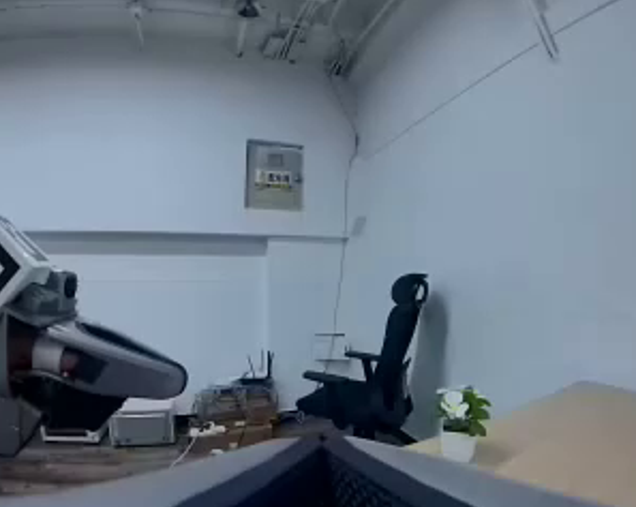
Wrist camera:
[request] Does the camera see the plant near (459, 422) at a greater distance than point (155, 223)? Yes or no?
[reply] no
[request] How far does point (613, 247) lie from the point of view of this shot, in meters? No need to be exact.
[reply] approx. 0.86m
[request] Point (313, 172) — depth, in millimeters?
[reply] approx. 2507mm
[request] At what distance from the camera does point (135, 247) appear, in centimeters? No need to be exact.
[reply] approx. 211cm
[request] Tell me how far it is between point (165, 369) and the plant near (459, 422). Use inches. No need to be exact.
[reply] approx. 21in
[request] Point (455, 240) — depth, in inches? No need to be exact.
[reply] approx. 63in
